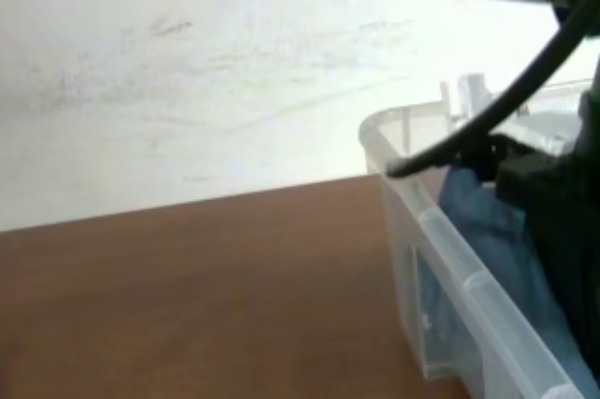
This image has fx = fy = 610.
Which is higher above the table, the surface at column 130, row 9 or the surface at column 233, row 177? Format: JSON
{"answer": "surface at column 130, row 9"}

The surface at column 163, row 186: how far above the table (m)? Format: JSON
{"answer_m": 0.02}

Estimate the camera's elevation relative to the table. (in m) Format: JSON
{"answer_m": 0.25}

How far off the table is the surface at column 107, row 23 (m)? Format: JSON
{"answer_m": 0.18}

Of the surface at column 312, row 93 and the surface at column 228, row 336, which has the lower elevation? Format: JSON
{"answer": "surface at column 228, row 336"}

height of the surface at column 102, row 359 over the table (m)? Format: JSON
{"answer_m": 0.00}

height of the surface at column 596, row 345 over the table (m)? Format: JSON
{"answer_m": 0.08}

